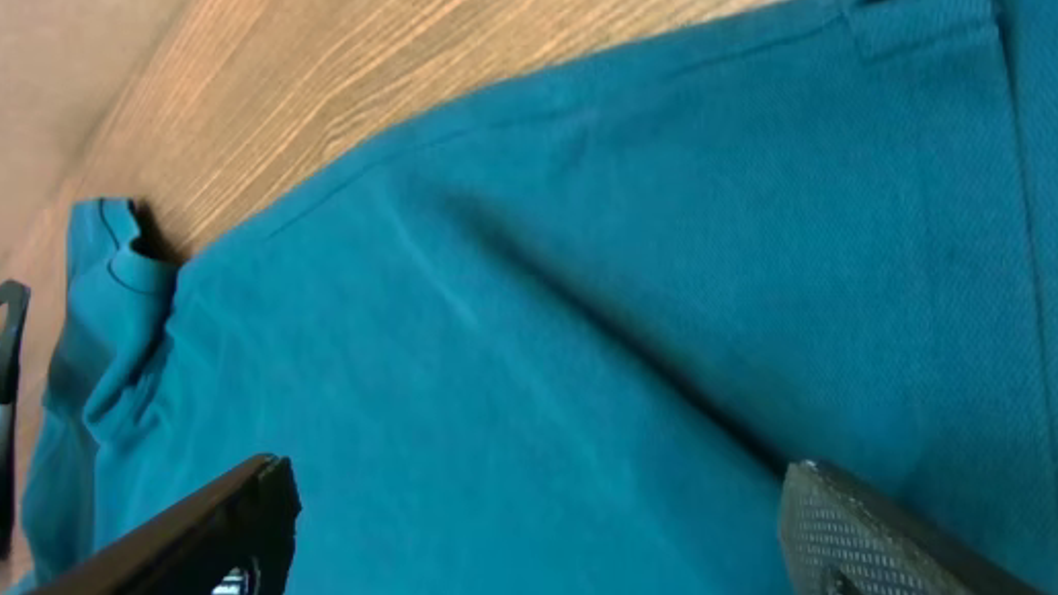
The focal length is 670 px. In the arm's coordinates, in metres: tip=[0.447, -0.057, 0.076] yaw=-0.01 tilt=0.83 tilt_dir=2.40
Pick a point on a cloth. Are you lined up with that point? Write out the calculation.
Cloth: pixel (700, 263)
Going straight down, the gripper lands at: (757, 419)
Offset right in the picture ≈ -0.014 m
Offset up in the picture ≈ 0.038 m
Picture right, in the arm's axes = (cos(yaw), sin(yaw)) = (cos(-0.01), sin(-0.01)) = (1.000, -0.010)
Picture up, in the arm's axes = (-sin(yaw), cos(yaw)) = (0.010, 1.000)
Move = offset right · picture right + offset up · picture up = -0.014 · (1.000, -0.010) + 0.038 · (0.010, 1.000) = (-0.014, 0.038) m
New position = tip + move = (0.447, -0.057) + (-0.014, 0.038) = (0.433, -0.019) m
Distance to move = √((-0.014)² + 0.038²) = 0.040 m
Lined up (within 0.02 m)? 0.040 ≥ 0.02, so no
